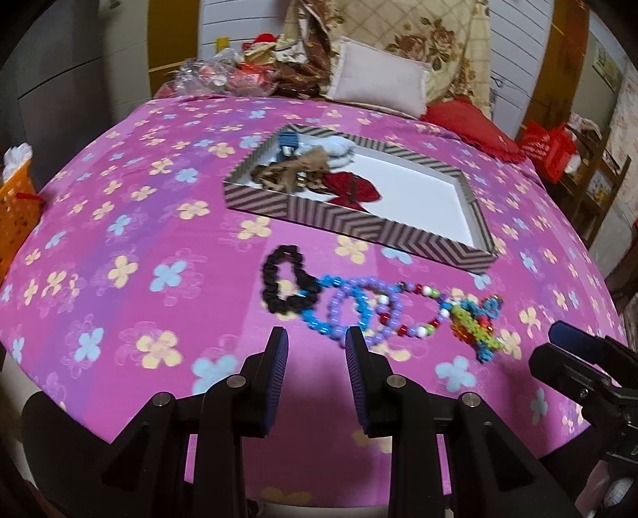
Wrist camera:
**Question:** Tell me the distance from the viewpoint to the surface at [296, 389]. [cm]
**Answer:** 16.6 cm

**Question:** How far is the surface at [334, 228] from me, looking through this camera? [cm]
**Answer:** 27.3 cm

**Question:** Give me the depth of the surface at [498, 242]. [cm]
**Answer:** 32.1 cm

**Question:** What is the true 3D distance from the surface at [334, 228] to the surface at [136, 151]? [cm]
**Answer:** 46.9 cm

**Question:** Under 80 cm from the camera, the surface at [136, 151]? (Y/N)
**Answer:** Y

